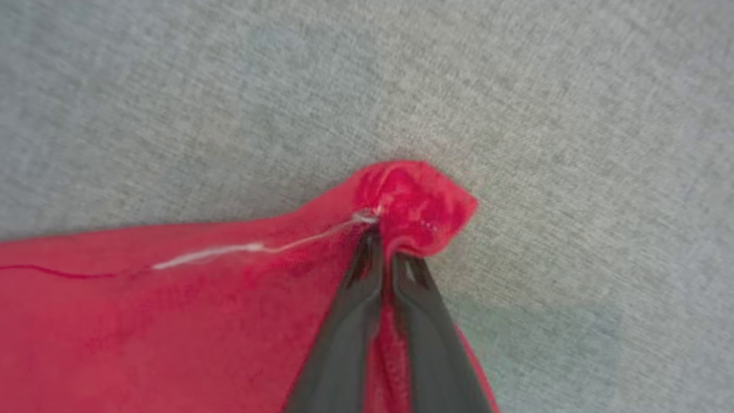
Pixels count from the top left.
[request] Tell me the distance from the viewpoint to point column 512, row 212. Answer in a sentence.
[reply] It's about 95mm away.
[request] Camera-to-point column 566, row 405 range? Tell me briefly.
[reply] About 112mm from the camera.
[request] In this picture, how far from the camera is point column 512, row 357? Tell me briefly.
[reply] Around 106mm.
[request] Where along the depth axis is point column 707, row 163, counting from the camera? Tell me briefly.
[reply] Somewhere near 97mm.
[request] Depth estimate for point column 61, row 314, please. Tell me briefly.
[reply] 89mm or so.
[request] How far does the camera sit from point column 628, row 107? Tell me briefly.
[reply] Looks like 91mm.
